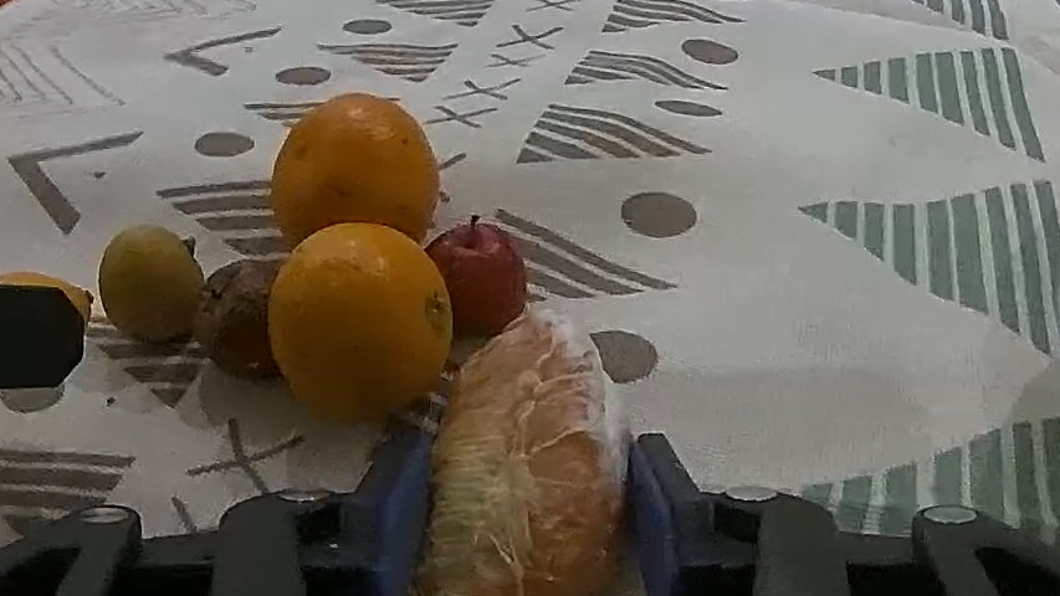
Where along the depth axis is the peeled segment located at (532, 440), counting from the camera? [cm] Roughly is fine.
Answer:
About 14 cm.
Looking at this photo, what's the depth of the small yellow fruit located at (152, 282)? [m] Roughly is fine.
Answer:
Looks like 0.20 m.
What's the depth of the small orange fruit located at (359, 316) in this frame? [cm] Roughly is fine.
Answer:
It's about 17 cm away.
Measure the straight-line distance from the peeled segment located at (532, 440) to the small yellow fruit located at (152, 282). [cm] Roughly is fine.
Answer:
That's roughly 11 cm.
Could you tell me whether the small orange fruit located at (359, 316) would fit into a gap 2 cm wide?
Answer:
nope
